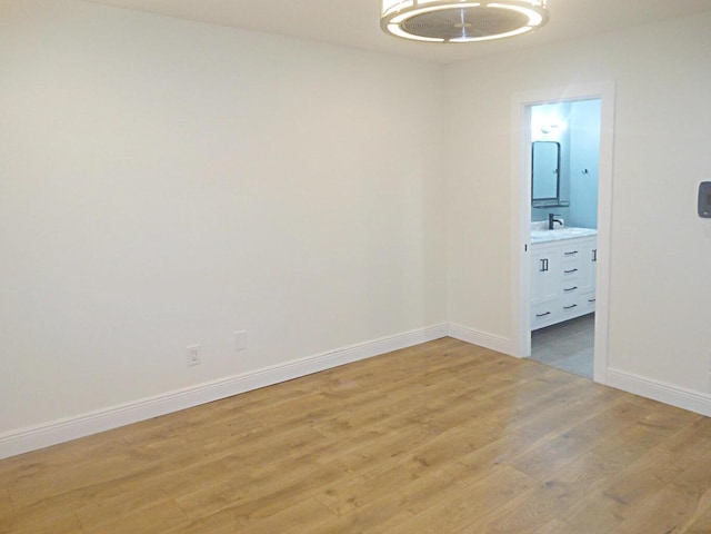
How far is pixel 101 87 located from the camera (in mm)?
3141

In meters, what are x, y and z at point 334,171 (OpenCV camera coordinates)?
(-0.15, -0.70, 4.17)

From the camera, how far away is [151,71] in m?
3.29

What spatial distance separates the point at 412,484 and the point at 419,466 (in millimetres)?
176

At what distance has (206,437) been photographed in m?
3.25

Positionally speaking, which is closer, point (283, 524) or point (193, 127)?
point (283, 524)

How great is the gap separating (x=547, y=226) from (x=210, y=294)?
3770 millimetres

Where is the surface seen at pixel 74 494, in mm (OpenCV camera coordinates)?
(-1342, 1087, 2703)

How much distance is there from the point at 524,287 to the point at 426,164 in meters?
1.30

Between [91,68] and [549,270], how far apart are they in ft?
12.9

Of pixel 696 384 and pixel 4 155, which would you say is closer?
pixel 4 155

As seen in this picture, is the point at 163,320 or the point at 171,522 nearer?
the point at 171,522

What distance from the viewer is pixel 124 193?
3.27 meters

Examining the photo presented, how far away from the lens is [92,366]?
3277mm

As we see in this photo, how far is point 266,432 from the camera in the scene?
3309 mm

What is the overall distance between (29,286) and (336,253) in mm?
2027

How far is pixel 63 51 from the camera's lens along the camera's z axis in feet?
9.84

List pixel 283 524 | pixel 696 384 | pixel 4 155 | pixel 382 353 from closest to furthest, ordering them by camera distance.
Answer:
pixel 283 524 < pixel 4 155 < pixel 696 384 < pixel 382 353

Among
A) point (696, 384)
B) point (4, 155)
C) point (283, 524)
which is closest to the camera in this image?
point (283, 524)

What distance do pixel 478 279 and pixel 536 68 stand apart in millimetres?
1711

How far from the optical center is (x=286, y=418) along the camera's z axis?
348cm

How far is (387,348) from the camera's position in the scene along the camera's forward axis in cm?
466

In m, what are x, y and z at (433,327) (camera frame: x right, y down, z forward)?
(0.69, 0.53, 4.99)
